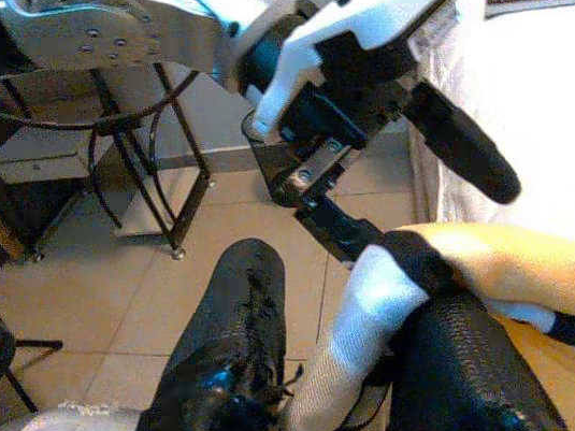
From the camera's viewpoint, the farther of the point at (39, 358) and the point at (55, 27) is the point at (39, 358).
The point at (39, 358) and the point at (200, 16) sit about 1112 mm from each other.
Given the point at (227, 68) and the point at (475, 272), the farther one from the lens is the point at (227, 68).
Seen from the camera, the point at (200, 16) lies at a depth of 196 mm.
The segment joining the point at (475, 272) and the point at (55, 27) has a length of 211 mm.
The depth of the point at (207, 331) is 67 mm.
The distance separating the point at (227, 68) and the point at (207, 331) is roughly 166 mm.
